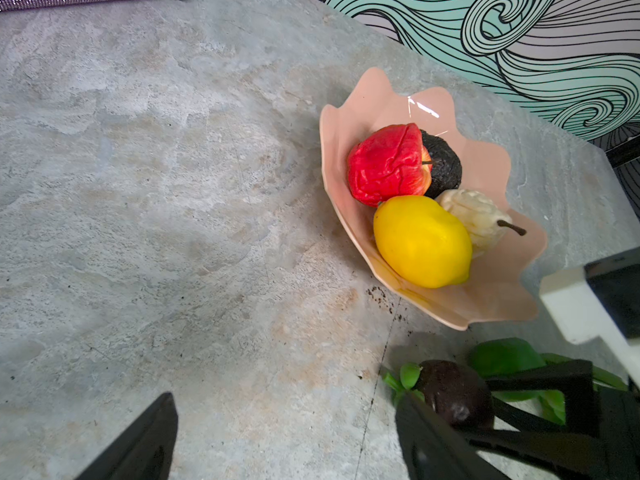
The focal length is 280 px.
Would at least one of these be false in the camera view: 'the lemon is right of the gripper', 'the gripper is left of the lemon'?
=> no
Which direction, left or right, do you sweep the lemon to get it farther from the gripper, as the camera sees it?
=> right
